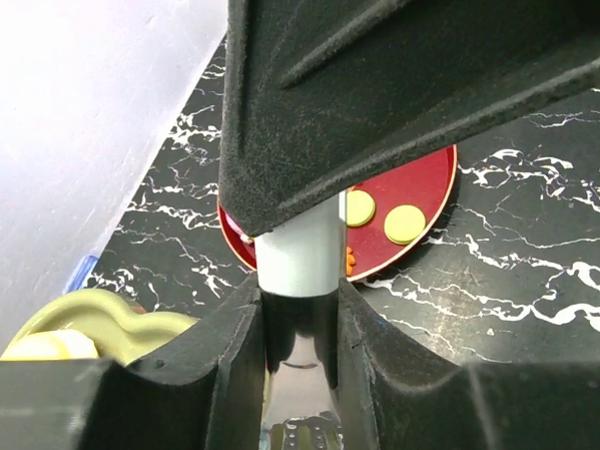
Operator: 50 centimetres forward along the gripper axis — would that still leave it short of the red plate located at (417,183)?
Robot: Nope.
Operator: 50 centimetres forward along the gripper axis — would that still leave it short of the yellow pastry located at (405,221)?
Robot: Nope.
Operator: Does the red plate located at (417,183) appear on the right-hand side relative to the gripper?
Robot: Yep.
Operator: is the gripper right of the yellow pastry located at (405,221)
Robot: Nope.
